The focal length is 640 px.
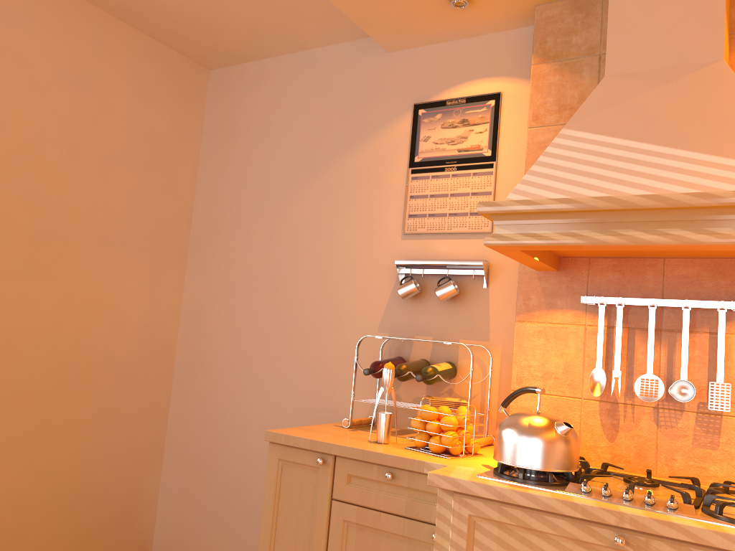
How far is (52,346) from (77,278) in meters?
0.33

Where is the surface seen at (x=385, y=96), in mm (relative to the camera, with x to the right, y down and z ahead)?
(86, -843, 2997)

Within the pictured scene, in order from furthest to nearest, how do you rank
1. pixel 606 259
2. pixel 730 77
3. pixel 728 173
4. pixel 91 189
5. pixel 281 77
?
1. pixel 281 77
2. pixel 91 189
3. pixel 606 259
4. pixel 730 77
5. pixel 728 173

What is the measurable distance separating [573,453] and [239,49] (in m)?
2.64

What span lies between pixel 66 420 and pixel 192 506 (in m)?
0.79

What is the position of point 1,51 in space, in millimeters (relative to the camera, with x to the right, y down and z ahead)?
(-1532, -939, 2666)

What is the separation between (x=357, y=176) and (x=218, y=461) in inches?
62.9

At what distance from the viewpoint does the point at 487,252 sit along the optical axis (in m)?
2.63

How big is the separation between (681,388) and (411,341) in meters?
1.08

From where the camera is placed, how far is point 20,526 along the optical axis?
2.77 metres

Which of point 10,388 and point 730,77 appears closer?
point 730,77

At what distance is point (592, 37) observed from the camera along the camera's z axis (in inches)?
93.1

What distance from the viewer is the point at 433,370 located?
244 cm

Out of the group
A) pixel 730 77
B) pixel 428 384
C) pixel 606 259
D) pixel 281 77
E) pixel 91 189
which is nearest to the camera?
pixel 730 77

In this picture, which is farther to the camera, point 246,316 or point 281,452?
point 246,316

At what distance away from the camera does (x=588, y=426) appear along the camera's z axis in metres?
2.19

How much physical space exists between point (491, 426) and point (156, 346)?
184 centimetres

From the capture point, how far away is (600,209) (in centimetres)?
173

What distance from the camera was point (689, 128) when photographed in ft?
5.89

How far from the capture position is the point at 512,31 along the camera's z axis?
8.87 ft

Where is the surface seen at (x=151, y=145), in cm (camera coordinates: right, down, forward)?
(-113, -68, 333)

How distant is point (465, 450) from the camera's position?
7.33ft

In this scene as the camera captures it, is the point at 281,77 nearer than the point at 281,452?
No
